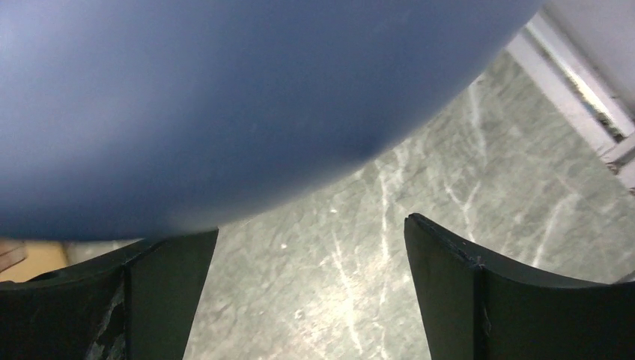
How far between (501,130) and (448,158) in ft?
0.157

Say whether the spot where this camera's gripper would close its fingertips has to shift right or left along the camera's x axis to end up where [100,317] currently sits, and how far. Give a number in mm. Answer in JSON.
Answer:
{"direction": "left", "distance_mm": 44}

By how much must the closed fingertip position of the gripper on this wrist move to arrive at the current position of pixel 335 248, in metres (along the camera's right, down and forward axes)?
(0.017, 0.048, 0.162)

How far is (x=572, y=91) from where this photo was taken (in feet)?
0.865

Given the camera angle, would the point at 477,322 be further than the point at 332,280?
No

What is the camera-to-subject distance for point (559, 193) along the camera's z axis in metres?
0.271

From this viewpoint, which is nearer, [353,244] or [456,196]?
[456,196]

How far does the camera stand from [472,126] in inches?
10.70

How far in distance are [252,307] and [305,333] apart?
0.198 ft

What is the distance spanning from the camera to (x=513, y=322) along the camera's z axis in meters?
0.065

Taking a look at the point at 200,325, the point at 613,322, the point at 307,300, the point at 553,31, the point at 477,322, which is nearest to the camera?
the point at 613,322

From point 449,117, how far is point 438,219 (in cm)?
9.0

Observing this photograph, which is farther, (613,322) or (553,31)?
(553,31)

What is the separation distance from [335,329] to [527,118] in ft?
0.859

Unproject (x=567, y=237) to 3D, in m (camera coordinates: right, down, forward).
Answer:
(0.210, 0.051, 0.276)

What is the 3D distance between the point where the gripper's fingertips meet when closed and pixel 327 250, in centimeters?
17.1

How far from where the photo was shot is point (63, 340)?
2.46 inches

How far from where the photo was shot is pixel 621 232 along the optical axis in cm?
26.9

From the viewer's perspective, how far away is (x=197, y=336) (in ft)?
1.165

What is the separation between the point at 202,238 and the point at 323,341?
25.0 cm

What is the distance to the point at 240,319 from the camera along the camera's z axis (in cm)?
34.2

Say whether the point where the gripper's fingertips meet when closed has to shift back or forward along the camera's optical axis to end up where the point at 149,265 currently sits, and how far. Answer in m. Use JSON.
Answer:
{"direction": "back", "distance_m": 0.057}

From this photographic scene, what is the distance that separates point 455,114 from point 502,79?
0.044m

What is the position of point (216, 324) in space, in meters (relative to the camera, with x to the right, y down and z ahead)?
(-0.116, 0.157, 0.348)

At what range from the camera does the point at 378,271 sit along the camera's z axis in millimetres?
308

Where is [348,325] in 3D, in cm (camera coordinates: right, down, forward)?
(2.5, 14.7, 32.4)

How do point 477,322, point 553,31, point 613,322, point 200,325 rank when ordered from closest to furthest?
point 613,322 < point 477,322 < point 553,31 < point 200,325
